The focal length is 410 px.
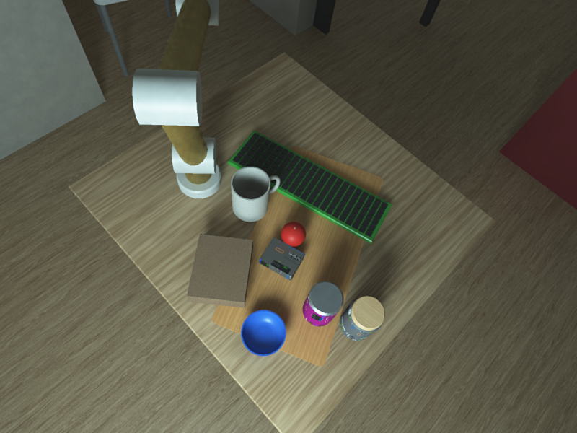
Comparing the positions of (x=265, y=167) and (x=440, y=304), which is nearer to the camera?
(x=265, y=167)

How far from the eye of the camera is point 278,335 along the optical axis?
89.5 centimetres

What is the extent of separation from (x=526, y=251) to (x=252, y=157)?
1578mm

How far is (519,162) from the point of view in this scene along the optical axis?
2.201 meters

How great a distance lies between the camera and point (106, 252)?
1.789 meters

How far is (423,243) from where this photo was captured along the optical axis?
1045mm

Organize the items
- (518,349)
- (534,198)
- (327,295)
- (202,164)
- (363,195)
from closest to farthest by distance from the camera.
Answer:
(327,295) < (202,164) < (363,195) < (518,349) < (534,198)

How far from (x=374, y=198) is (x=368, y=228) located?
0.092m

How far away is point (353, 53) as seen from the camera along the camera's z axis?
8.237 ft

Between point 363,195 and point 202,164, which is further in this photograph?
point 363,195

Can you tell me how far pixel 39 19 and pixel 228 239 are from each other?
138.7cm

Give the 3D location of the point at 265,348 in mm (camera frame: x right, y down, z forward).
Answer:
(-51, 287, 882)

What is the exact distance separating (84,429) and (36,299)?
55.8 centimetres

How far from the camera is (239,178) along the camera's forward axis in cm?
98.7

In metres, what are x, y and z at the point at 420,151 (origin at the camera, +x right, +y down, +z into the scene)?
(0.719, -0.351, 2.208)

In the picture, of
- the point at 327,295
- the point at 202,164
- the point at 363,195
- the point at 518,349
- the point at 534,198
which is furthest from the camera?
the point at 534,198

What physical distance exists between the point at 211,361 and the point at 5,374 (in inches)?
30.31

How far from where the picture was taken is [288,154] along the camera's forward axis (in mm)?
1111

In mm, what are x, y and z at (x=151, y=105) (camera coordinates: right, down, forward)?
(-207, -168, 611)

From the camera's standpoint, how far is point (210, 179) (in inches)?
40.64

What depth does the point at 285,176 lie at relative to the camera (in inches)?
42.45

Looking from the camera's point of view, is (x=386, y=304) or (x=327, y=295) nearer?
(x=327, y=295)

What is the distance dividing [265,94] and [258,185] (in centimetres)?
35.0
